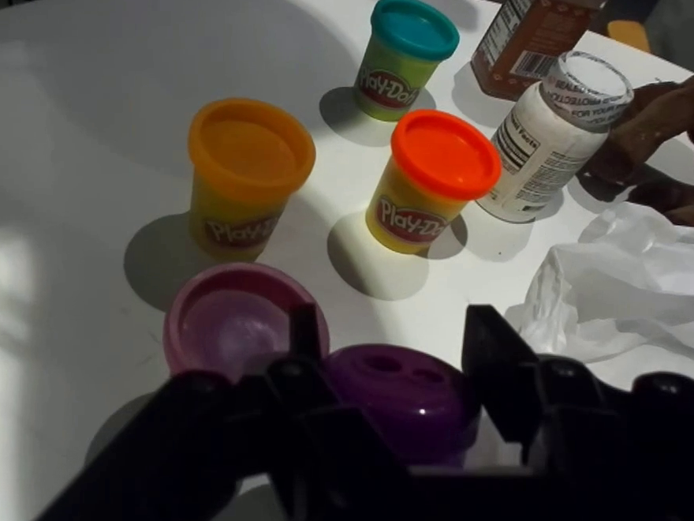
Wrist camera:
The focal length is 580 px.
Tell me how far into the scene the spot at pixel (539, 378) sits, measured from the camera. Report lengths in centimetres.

12.8 centimetres.

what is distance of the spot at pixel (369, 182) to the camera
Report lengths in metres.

0.313 metres.

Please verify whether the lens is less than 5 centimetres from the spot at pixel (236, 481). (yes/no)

No.

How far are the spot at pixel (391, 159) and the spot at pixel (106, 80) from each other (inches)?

6.2 inches.

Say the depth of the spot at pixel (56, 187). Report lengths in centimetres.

24.5 centimetres.

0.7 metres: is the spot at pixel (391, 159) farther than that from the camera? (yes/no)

No.

